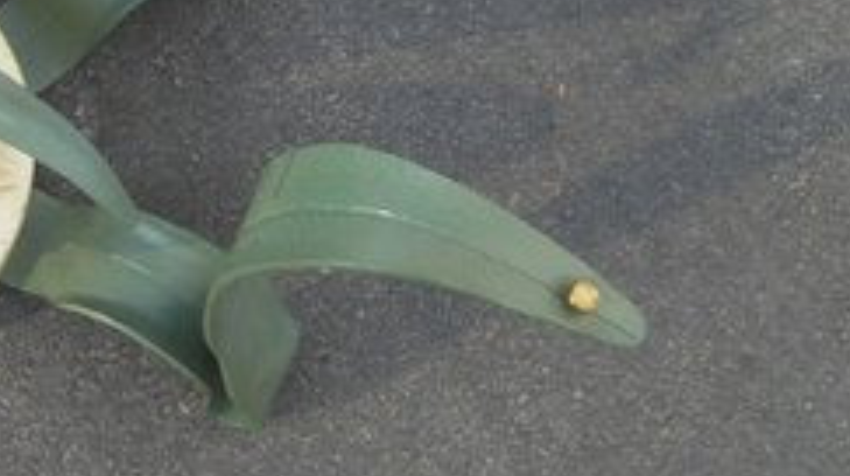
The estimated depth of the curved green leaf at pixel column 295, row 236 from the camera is 51 inches.
